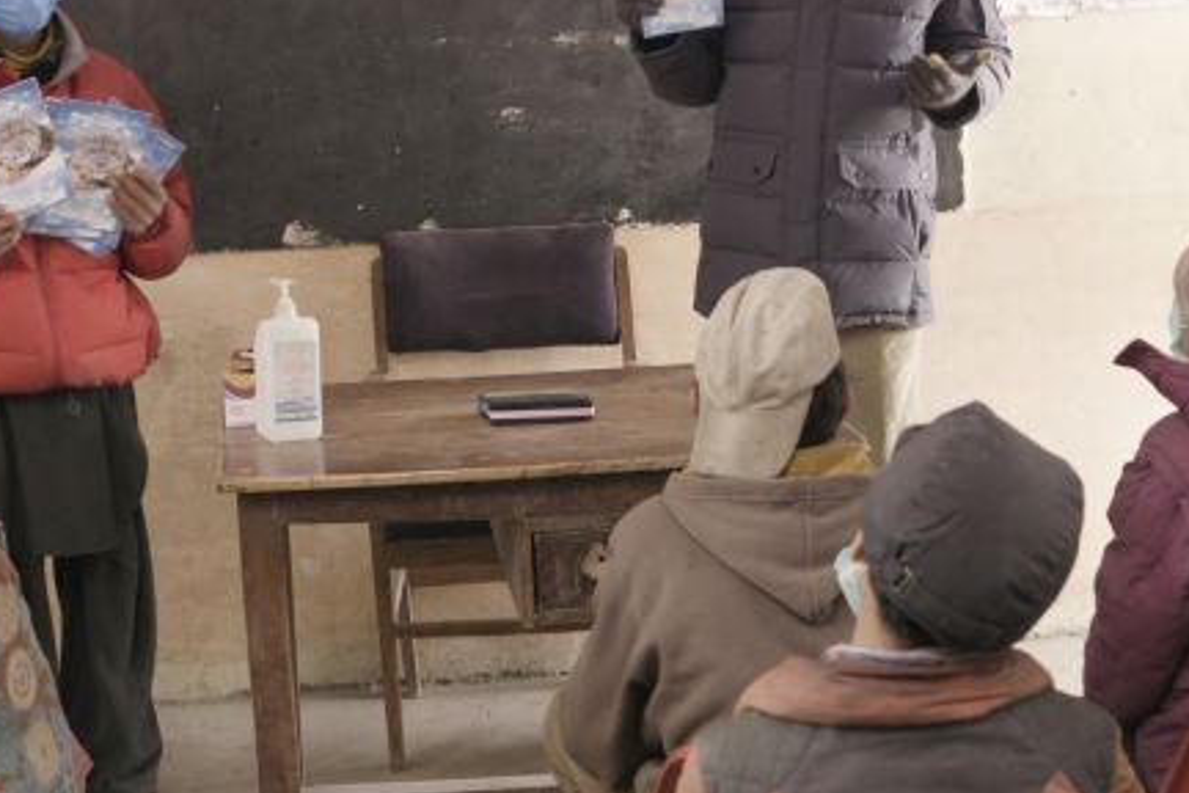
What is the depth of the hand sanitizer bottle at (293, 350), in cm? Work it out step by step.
Edges: (287, 280), (290, 442)
Physical size ≈ 26.0 cm
Size in the image = √((290 - 287)² + (442 - 280)²) = 162 px
Focal length ≈ 2490 px
Distance from the camera = focal length × physical size / size in the image = 2490 × 26.0 / 162 = 399.6 cm
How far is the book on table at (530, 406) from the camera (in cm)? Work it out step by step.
Edges: (477, 410), (595, 406)
Physical size ≈ 19.5 cm
Size in the image = √((595 - 477)² + (410 - 406)²) = 118 px
Distance from the camera = focal length × physical size / size in the image = 2490 × 19.5 / 118 = 411.5 cm
